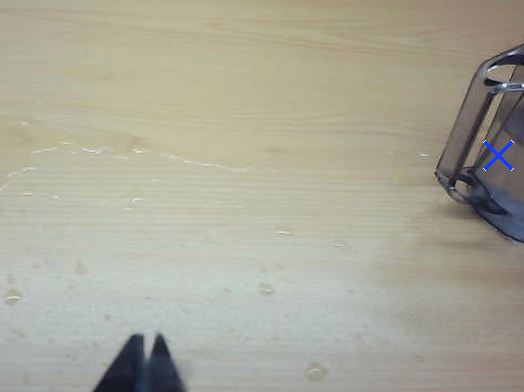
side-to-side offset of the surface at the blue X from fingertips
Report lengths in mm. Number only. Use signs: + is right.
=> +175
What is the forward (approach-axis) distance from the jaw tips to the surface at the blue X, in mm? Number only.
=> 181
